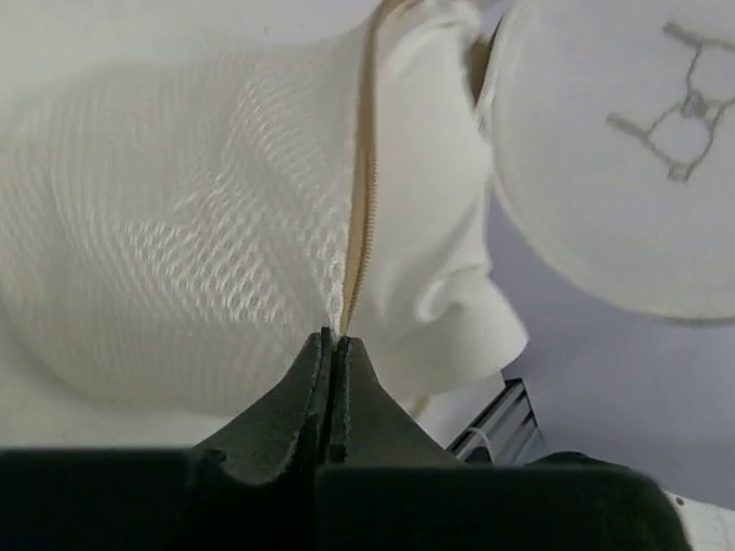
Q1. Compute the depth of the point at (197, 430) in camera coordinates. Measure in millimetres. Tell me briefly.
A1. Approximately 320 mm.

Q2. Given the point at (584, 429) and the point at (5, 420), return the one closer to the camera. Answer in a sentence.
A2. The point at (5, 420) sits closer.

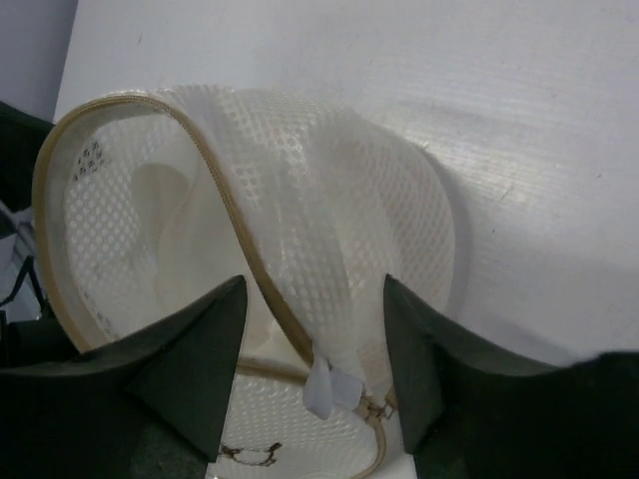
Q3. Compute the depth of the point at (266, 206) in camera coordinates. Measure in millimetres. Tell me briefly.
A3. Approximately 126 mm.

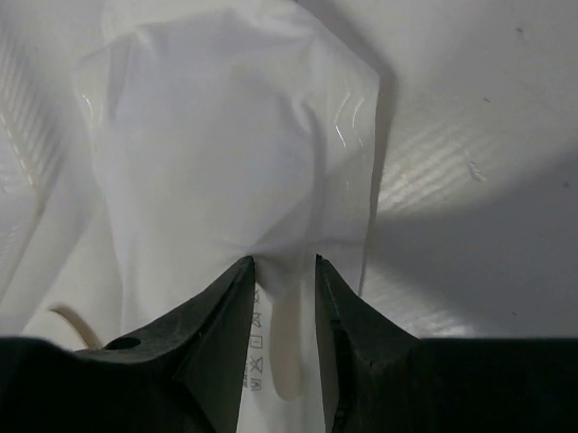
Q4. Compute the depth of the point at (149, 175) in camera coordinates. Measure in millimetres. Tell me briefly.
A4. Approximately 214 mm.

